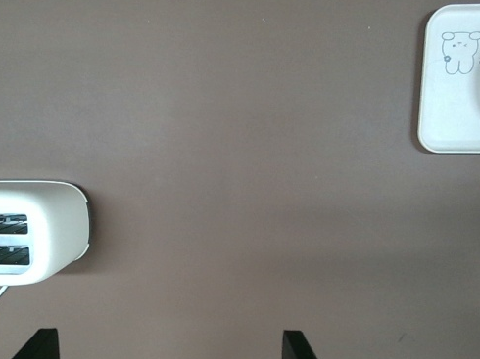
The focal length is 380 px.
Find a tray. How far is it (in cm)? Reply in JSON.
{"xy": [455, 108], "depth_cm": 58.7}
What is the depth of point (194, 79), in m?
0.605
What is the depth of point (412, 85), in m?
0.590
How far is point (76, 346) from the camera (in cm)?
67.3
